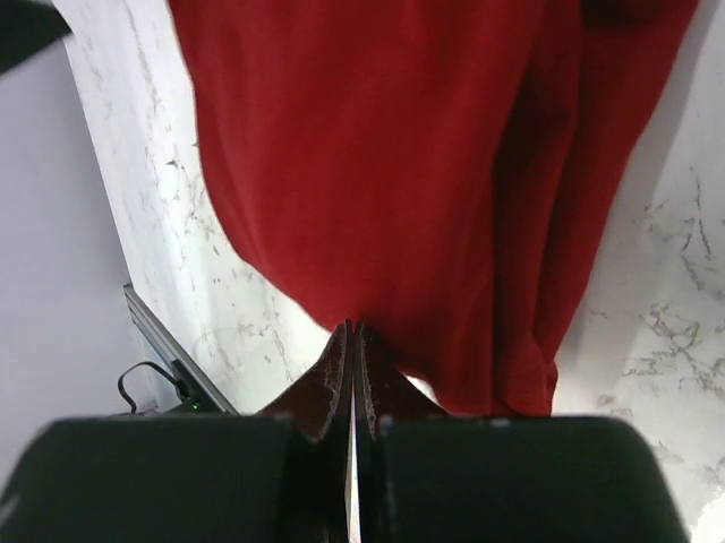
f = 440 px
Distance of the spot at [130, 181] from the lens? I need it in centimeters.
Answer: Approximately 51.7 cm
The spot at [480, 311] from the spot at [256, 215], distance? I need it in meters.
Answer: Approximately 0.094 m
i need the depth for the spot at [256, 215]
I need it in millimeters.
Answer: Approximately 174 mm
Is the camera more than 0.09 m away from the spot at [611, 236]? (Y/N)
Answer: Y
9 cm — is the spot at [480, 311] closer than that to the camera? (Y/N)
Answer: N
